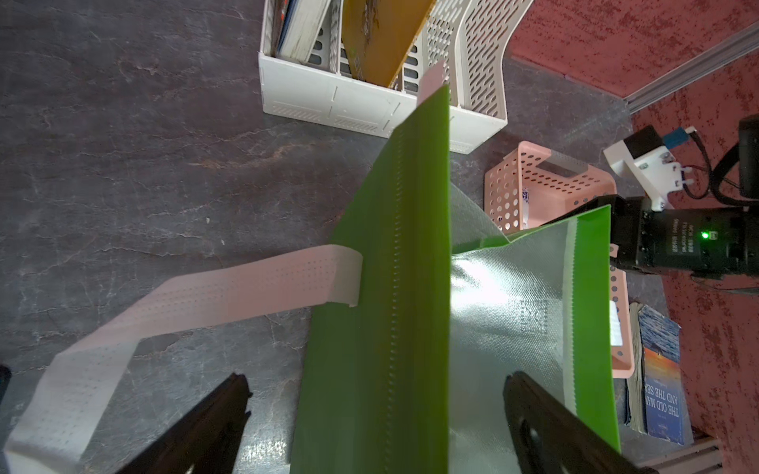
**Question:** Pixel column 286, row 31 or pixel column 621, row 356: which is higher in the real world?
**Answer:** The one that's higher is pixel column 621, row 356.

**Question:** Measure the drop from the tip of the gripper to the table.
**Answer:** To bring its tips level with the table, the hand must descend 247 mm.

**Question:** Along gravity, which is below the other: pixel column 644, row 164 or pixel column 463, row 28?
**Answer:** Of pixel column 644, row 164 and pixel column 463, row 28, pixel column 463, row 28 is lower.

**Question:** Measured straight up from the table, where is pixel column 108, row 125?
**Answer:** Relative to the table, the height of pixel column 108, row 125 is 0 mm.

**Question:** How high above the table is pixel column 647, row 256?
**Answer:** Measured up from the table, pixel column 647, row 256 is at 185 mm.

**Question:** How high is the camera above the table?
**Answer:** The camera is 345 mm above the table.

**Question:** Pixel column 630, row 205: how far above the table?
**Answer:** Pixel column 630, row 205 is 188 mm above the table.

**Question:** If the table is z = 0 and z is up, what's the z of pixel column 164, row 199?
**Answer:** Pixel column 164, row 199 is 0 mm above the table.

